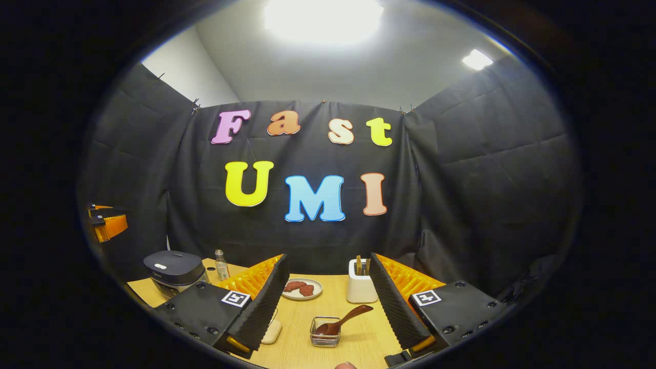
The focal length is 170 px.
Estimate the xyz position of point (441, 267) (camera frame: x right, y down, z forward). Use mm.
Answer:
(669, 547, 706)

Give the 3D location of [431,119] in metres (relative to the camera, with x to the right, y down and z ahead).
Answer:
(0.735, -0.554, 0.939)

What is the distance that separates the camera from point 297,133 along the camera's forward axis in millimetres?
1107

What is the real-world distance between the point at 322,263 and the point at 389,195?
0.680 m

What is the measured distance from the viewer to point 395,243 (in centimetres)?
101.1

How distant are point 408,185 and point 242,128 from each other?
4.280 feet

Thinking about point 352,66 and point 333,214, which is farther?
point 352,66

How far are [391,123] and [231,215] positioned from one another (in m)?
1.462

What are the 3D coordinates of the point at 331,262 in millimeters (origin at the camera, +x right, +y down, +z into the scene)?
(10, 551, 968)

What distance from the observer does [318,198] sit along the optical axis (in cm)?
103.5

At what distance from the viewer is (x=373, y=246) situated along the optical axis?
101.8cm

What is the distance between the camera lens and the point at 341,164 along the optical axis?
1110 millimetres

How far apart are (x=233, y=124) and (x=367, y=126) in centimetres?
106.4

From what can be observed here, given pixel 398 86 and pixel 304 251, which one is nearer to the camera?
pixel 304 251

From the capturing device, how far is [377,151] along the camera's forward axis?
115.7cm

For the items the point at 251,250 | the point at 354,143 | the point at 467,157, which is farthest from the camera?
the point at 354,143

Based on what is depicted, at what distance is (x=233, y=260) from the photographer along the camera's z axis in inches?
33.84

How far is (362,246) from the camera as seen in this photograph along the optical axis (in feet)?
3.316

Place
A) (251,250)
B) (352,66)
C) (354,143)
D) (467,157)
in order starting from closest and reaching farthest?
(467,157)
(251,250)
(354,143)
(352,66)

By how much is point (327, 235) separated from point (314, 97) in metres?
2.365

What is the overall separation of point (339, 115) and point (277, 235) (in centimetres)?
110.1

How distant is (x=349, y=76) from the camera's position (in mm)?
1798

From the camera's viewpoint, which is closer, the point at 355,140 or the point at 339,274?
the point at 339,274
